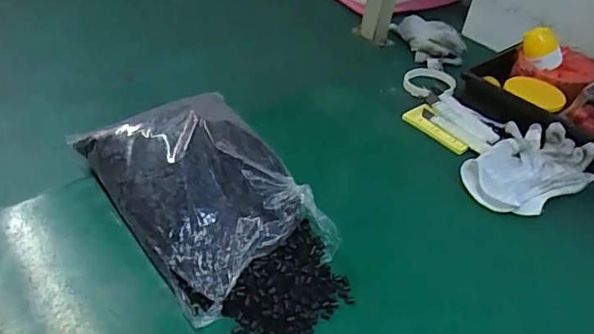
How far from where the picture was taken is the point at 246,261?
1.575ft

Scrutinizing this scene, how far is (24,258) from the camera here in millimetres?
493

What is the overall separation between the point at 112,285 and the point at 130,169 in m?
0.132

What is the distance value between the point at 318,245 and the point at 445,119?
1.139 feet

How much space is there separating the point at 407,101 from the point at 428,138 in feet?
0.345

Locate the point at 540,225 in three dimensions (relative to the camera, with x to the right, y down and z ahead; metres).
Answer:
(0.301, 0.072, 0.613)

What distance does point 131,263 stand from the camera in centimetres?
51.0

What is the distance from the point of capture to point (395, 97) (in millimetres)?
831

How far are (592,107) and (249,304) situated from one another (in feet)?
1.990

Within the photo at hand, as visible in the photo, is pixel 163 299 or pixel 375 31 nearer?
pixel 163 299

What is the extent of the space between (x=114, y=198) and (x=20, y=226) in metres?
0.103

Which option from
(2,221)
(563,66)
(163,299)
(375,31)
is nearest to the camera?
(163,299)

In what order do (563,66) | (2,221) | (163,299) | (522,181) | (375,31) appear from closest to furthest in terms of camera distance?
(163,299) → (2,221) → (522,181) → (563,66) → (375,31)

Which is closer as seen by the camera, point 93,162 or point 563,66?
point 93,162

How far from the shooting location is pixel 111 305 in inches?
18.35

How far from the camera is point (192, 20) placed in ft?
4.792

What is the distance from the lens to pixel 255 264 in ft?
1.653

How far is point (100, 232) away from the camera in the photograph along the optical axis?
538 mm

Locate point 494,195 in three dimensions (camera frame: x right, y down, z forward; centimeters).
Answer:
(25.0, 3.6, 62.6)

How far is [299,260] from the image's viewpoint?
1.697ft

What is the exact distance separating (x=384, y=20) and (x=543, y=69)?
0.315 m

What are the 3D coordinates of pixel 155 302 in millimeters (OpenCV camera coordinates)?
(-138, 132, 469)

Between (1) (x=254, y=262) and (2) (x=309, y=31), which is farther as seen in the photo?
(2) (x=309, y=31)
